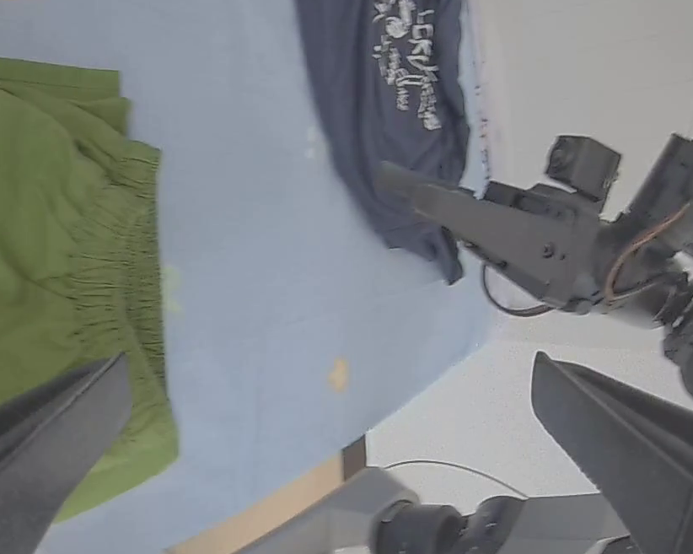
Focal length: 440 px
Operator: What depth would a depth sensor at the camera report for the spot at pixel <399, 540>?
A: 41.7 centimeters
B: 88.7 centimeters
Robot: A: 41.7 centimeters
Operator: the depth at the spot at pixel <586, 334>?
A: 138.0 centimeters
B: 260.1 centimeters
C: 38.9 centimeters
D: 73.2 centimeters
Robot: D: 73.2 centimeters
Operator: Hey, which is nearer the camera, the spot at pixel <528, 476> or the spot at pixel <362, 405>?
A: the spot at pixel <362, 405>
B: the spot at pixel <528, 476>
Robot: A: the spot at pixel <362, 405>
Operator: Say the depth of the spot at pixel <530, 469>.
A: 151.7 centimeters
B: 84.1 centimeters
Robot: B: 84.1 centimeters
